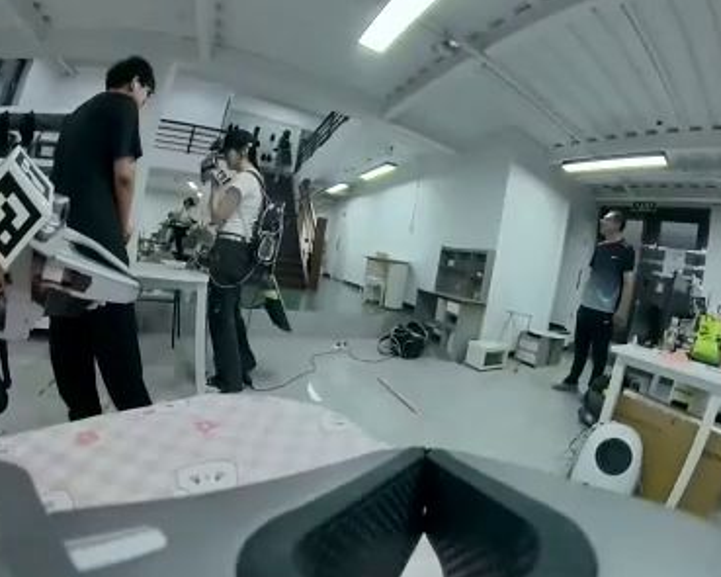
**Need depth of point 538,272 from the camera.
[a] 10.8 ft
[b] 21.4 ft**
[a]

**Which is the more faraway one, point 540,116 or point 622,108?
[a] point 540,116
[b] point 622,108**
[a]

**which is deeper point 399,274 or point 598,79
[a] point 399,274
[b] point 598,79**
[a]

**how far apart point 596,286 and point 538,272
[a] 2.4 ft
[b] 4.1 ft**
[b]

